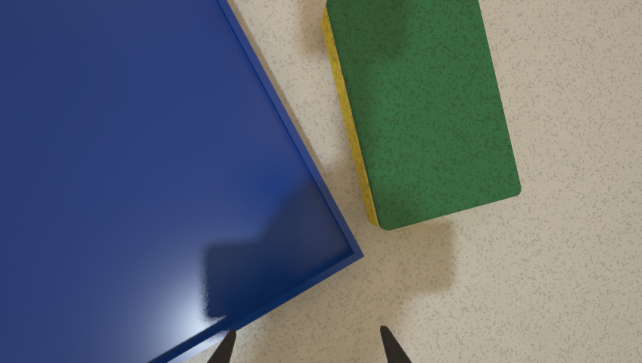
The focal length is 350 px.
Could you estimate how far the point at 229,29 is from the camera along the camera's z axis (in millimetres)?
172

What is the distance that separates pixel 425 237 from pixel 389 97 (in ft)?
0.256

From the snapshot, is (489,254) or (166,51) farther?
(489,254)

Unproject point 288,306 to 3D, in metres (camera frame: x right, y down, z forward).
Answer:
(-0.016, 0.064, 0.178)

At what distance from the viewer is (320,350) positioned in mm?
180

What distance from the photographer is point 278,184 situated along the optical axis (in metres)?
0.175

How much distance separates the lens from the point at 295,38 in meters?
0.179

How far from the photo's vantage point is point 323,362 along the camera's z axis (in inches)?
7.09

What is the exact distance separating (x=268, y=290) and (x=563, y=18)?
222 mm

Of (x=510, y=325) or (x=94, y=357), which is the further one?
(x=510, y=325)

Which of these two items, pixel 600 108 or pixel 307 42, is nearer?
pixel 307 42

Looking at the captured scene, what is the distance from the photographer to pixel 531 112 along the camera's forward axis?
0.643 feet

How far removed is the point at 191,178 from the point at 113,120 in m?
0.045

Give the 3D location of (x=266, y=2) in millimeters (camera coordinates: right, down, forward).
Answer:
(-27, -91, 177)

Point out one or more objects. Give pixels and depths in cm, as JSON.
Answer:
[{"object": "sponge", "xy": [419, 107], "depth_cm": 16.1}]

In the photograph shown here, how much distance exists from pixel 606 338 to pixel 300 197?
7.66 inches

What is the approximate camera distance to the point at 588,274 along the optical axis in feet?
0.657

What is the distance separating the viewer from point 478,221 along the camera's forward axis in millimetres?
192
